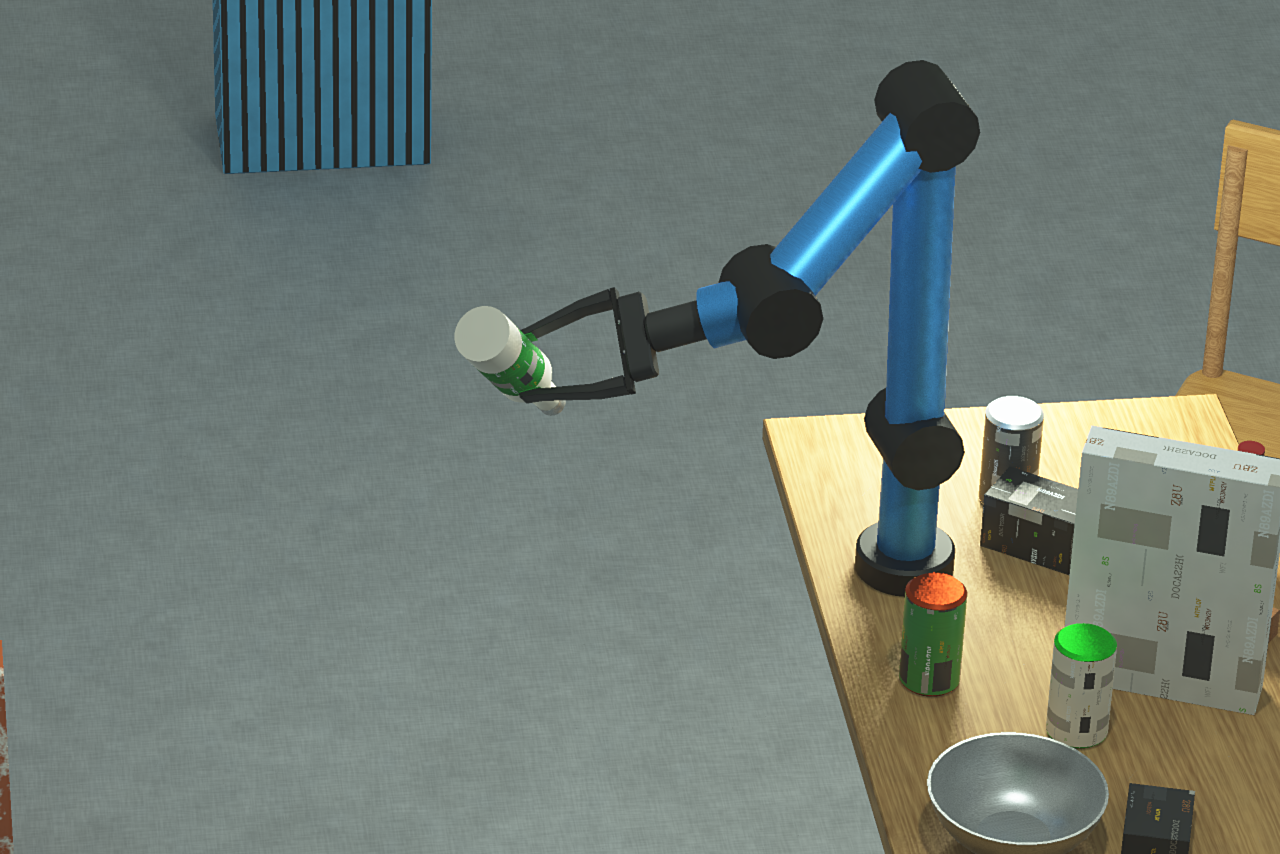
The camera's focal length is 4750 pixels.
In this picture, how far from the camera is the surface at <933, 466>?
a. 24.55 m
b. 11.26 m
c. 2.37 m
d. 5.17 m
d.
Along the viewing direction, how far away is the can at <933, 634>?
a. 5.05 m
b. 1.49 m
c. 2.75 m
a.
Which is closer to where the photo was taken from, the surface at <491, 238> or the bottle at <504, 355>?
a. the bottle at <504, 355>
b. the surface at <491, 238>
a.
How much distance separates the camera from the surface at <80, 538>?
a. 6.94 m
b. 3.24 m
a.
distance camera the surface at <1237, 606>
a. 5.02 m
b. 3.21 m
a.
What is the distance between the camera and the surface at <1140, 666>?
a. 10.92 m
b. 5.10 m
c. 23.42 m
b.
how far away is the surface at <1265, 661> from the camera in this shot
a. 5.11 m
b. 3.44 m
a.
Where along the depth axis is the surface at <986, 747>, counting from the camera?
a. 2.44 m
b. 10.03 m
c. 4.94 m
c.
